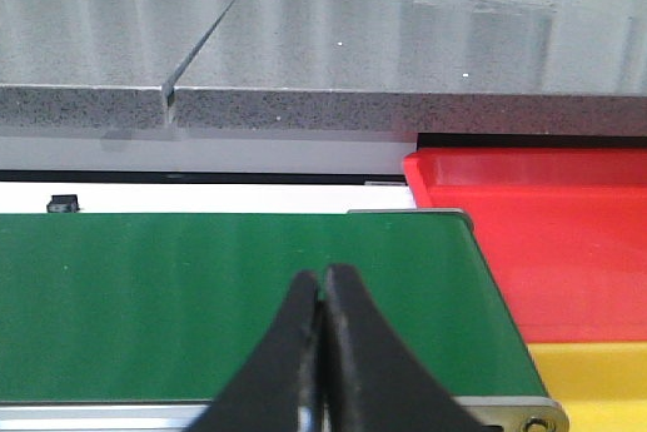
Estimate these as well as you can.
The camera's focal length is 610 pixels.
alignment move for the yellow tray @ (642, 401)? Right by 168mm, then down by 166mm
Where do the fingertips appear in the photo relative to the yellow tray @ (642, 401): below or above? Above
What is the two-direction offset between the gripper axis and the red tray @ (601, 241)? Right by 217mm, then down by 163mm
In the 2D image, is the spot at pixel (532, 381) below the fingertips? Yes
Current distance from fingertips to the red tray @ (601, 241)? 420mm
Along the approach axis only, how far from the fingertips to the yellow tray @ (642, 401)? 157mm
